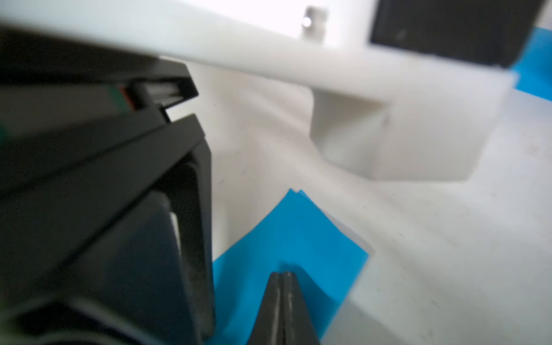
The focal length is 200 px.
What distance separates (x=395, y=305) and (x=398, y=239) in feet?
0.100

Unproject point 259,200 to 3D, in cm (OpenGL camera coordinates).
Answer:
(-1.0, -1.6, -12.6)

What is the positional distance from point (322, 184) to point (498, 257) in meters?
0.096

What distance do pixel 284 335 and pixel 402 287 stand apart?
70mm

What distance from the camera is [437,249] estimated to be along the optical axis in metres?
0.105

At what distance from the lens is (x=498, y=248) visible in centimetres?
10.3

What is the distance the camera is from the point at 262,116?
16.3cm

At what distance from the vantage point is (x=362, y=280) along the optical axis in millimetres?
100

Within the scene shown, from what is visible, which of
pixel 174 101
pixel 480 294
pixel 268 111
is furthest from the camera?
pixel 268 111

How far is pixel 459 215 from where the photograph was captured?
4.41 inches

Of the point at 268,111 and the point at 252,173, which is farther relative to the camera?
the point at 268,111

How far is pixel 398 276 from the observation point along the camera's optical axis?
100 mm

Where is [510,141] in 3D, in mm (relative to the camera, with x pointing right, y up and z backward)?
(164, 20, -134)

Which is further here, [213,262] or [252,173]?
[252,173]

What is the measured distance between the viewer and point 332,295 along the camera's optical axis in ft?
0.321

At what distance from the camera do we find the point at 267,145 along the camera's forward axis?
14.7 centimetres

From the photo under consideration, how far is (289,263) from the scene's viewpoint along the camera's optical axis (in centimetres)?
10.6

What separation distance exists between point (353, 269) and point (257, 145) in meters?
0.096

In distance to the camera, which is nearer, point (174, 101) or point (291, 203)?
point (174, 101)

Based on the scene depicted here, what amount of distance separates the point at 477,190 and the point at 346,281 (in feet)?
0.320

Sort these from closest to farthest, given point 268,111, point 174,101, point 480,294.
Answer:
point 174,101 → point 480,294 → point 268,111

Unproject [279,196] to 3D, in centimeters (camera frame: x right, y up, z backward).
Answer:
(0.3, -1.4, -12.6)

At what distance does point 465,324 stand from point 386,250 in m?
0.041
